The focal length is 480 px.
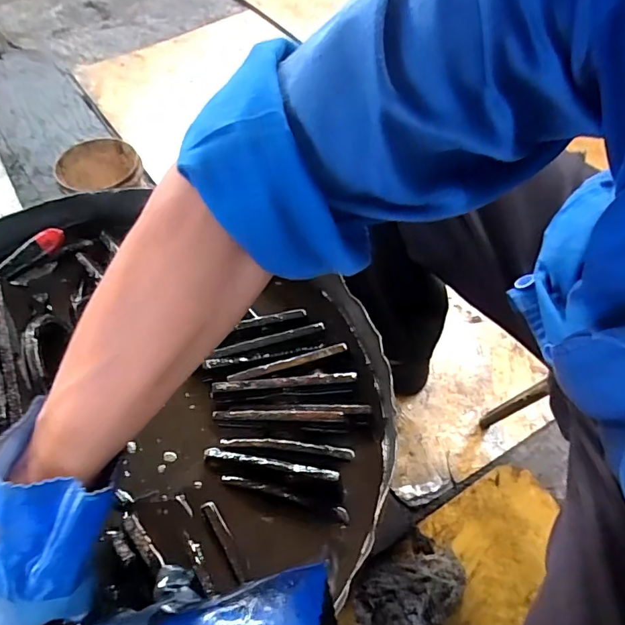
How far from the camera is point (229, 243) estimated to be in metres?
0.270

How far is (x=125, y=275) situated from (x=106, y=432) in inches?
3.94

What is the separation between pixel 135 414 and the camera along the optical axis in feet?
0.972

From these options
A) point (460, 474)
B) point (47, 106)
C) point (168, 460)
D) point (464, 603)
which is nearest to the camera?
point (168, 460)

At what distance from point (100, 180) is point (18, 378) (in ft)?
2.962

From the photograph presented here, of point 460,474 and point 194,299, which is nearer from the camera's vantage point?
point 194,299

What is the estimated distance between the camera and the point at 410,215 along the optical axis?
0.894ft

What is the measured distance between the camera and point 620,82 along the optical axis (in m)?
0.241

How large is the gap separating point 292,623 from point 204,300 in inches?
7.97

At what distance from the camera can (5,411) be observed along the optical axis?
34.9 centimetres

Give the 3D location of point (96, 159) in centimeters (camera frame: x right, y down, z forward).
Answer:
(-49.6, -34.3, 109.9)

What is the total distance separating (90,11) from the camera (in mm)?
2324

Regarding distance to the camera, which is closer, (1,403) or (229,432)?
(1,403)

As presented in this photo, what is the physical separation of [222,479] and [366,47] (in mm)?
382

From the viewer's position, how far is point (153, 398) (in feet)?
0.994

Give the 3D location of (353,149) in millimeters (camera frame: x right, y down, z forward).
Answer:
(17, -74, 238)

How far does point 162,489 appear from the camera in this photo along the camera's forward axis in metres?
0.443

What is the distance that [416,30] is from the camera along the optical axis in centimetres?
21.4

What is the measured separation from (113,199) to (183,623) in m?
0.500

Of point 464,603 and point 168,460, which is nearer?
point 168,460

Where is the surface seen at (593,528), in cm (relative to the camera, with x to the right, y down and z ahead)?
(21.5, 16.8, 37.8)

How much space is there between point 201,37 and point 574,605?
2.295 meters

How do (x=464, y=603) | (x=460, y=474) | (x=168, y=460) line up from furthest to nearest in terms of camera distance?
(x=460, y=474) > (x=464, y=603) > (x=168, y=460)
